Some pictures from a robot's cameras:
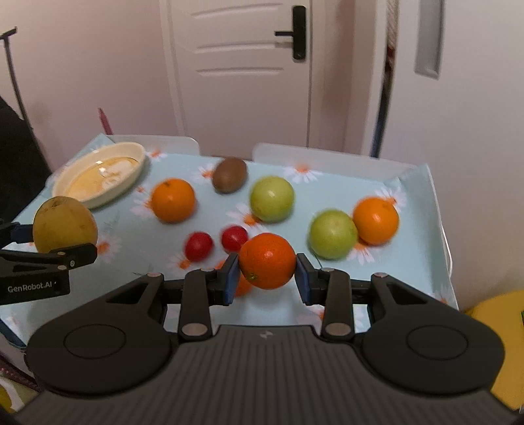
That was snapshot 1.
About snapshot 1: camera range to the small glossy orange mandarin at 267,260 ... 0.125 m
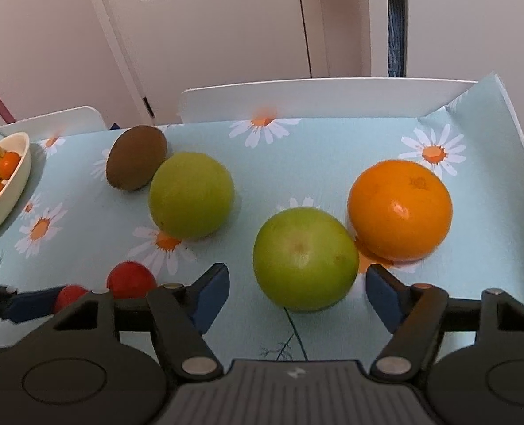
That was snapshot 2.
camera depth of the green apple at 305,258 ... 0.142 m
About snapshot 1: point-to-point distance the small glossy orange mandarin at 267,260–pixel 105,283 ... 0.226 m
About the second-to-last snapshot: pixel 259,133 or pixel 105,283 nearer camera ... pixel 105,283
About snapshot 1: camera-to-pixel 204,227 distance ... 0.300 m
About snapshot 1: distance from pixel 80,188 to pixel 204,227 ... 0.301 m
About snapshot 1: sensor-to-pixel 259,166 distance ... 0.397 m
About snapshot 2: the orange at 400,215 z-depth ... 0.155 m
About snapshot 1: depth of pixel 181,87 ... 1.270 m
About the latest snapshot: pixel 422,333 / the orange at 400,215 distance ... 0.097 m
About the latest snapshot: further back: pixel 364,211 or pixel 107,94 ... pixel 107,94
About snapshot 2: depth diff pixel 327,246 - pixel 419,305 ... 0.062 m
